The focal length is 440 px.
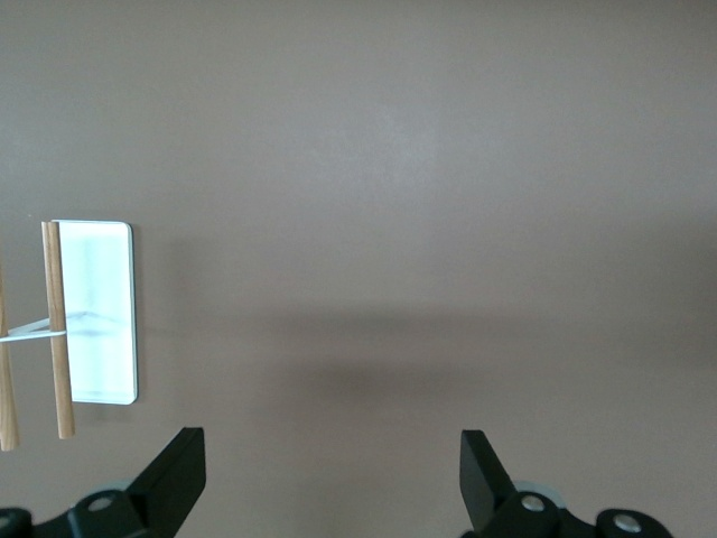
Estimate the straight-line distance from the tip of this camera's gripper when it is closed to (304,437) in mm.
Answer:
434

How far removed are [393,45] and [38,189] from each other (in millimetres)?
480

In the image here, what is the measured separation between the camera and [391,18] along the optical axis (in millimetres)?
497

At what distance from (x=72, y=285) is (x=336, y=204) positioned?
36.1cm

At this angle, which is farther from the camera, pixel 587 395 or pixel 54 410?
pixel 54 410

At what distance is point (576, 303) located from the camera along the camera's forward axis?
1.713 feet

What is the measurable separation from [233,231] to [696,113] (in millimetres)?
556

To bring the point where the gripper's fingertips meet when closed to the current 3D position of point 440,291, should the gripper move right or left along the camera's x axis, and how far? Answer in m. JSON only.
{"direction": "right", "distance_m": 0.107}

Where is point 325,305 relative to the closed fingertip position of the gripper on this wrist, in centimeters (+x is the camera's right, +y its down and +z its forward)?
(-3.5, -2.3, 37.9)

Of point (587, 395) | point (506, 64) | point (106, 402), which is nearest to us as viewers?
point (506, 64)

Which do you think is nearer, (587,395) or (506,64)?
(506,64)

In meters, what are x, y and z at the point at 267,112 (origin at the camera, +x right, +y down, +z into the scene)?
(-0.114, -0.194, 0.520)

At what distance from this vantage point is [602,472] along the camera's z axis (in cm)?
54.5

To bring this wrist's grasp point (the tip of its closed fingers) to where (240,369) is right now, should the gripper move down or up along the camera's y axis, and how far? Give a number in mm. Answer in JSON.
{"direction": "down", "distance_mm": 61}

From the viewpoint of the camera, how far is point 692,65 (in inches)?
18.97

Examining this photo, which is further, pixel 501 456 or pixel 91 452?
pixel 91 452

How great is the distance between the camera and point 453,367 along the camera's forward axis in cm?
54.1

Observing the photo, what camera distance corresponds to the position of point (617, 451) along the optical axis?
54.0cm

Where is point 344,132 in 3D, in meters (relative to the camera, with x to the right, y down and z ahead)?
(-0.021, -0.168, 0.516)

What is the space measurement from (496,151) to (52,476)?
731mm

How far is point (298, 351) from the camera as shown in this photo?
55.2 centimetres

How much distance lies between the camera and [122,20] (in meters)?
0.518

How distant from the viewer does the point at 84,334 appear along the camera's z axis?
1.855ft

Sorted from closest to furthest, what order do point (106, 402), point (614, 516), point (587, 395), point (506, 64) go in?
point (614, 516) → point (506, 64) → point (587, 395) → point (106, 402)

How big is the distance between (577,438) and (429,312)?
0.811 ft

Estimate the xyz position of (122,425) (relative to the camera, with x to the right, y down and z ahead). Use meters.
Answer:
(-0.323, 0.204, 0.581)

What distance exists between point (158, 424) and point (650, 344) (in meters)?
0.635
